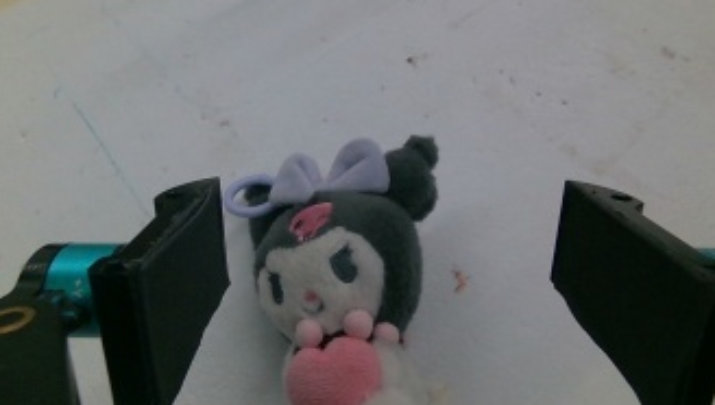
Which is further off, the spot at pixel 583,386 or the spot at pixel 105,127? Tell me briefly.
It's the spot at pixel 105,127.
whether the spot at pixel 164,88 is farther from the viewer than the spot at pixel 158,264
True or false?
True
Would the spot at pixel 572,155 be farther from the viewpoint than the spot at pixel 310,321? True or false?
True
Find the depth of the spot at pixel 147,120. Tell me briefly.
26.6 centimetres, roughly.
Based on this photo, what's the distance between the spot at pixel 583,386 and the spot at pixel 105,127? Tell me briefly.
They're about 27.0 centimetres apart.
